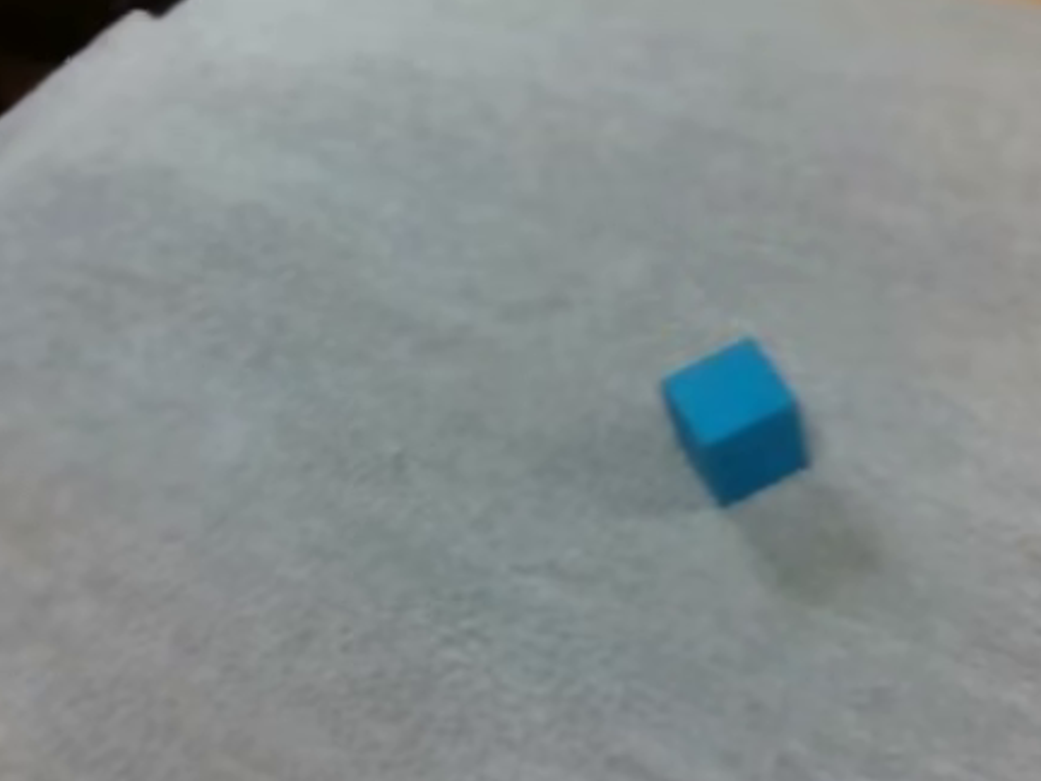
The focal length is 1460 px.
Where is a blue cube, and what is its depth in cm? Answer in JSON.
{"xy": [734, 412], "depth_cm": 54.8}
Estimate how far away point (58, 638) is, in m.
0.58
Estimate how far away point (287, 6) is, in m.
0.86
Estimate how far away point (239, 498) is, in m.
0.62
